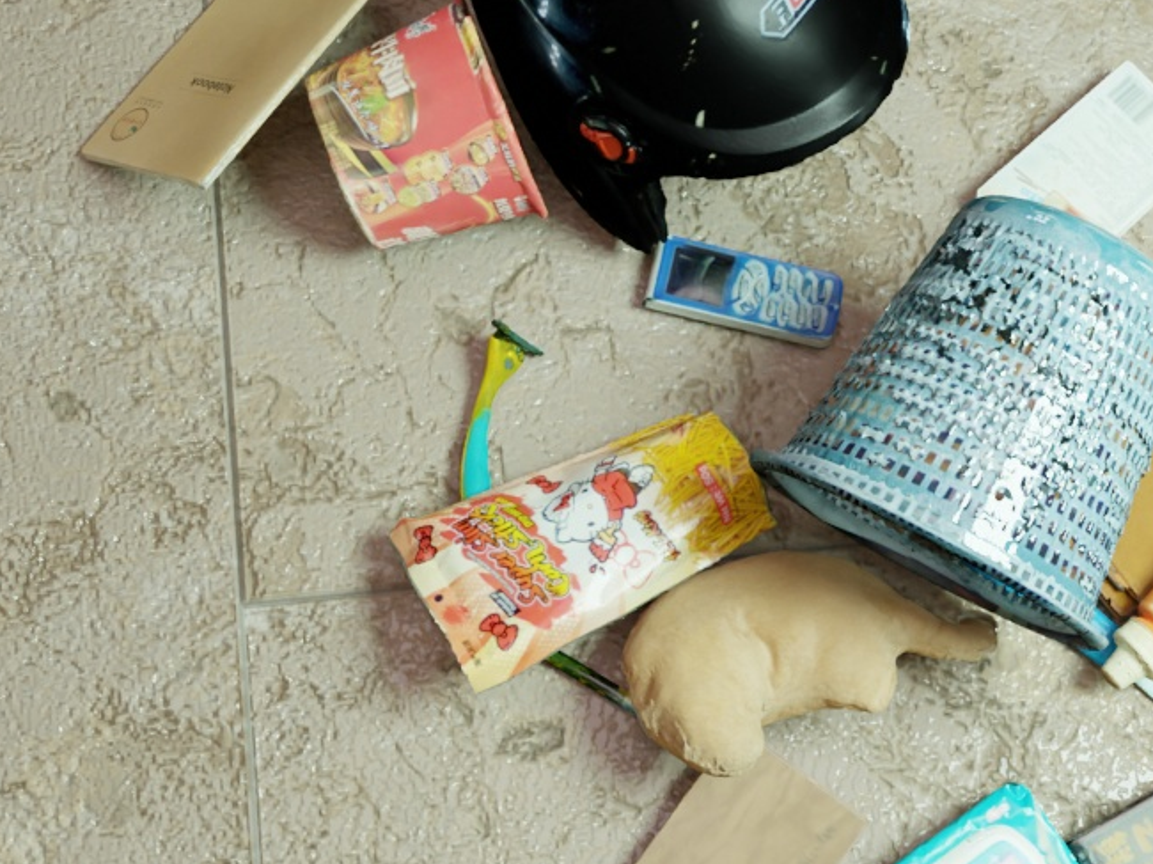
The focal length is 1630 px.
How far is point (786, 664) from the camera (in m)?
0.925
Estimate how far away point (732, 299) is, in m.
1.039
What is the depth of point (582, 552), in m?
0.930
